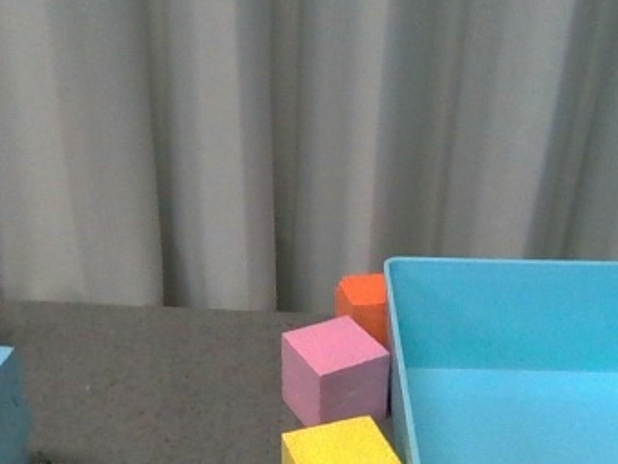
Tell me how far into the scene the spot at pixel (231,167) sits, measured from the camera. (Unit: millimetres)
That's 652 millimetres.
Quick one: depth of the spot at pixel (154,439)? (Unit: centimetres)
Looks like 52.2 centimetres.
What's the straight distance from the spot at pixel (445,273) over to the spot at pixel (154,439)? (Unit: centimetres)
Roughly 26.0 centimetres in a straight line.
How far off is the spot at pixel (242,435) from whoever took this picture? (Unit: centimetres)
The depth is 52.8 centimetres.
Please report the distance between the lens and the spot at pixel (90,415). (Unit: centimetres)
Depth: 54.6 centimetres.
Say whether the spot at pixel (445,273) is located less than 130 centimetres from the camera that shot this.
yes
